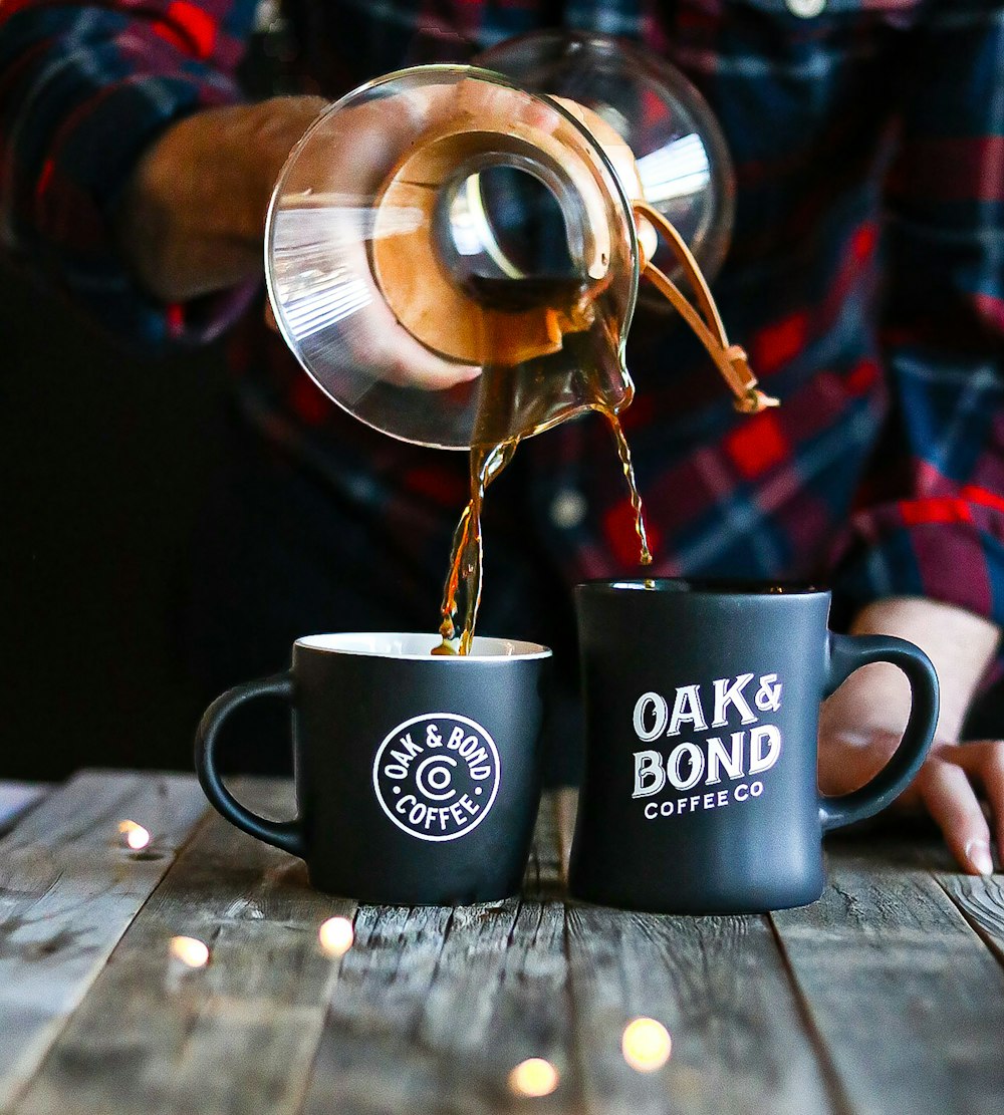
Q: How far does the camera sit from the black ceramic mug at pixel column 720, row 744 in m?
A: 0.651
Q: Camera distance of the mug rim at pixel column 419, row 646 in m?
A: 0.745
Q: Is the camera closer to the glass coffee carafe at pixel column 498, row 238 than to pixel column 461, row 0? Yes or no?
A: Yes
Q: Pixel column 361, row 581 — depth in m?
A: 1.029
